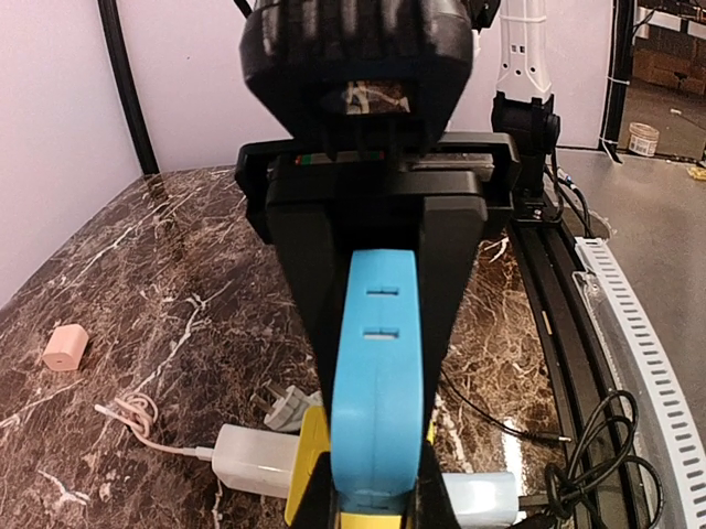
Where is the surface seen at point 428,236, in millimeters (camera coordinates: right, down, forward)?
(25, -9, 109)

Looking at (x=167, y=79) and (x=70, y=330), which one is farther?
(x=167, y=79)

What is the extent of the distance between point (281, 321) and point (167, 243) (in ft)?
0.83

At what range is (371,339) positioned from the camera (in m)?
0.07

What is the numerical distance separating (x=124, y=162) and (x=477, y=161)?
84.9 centimetres

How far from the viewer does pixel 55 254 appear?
52.1 centimetres

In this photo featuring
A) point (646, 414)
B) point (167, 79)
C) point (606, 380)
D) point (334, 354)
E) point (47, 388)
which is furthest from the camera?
point (167, 79)

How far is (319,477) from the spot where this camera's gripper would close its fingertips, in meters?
0.02

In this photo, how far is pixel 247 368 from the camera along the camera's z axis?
1.011ft

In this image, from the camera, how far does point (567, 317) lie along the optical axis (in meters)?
0.31

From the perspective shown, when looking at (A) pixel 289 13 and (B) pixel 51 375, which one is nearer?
(A) pixel 289 13

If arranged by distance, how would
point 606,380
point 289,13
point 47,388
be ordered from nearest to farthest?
point 289,13 → point 606,380 → point 47,388

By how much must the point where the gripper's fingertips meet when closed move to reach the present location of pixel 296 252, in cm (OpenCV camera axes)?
(-1.7, -5.8, 2.3)

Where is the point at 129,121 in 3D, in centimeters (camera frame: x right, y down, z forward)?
(-49.5, -33.4, 73.6)

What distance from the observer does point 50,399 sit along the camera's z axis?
283 mm

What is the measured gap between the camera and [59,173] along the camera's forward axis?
0.56 metres

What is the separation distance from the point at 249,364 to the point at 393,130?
0.907 feet

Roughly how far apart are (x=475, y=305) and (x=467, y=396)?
102 mm

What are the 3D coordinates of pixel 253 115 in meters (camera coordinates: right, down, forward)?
(-0.186, -0.311, 0.724)

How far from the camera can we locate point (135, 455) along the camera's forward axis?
9.46 inches

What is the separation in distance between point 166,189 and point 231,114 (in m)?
0.21

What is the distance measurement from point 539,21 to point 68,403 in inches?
24.82

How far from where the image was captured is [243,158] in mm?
128

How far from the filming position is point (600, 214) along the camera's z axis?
438mm

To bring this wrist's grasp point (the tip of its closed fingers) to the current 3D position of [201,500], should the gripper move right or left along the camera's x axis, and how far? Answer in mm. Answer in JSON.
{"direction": "left", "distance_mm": 100}

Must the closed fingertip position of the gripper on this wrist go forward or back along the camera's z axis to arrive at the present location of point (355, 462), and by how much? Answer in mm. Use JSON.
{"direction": "back", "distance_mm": 30}

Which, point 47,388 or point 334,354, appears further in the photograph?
point 47,388
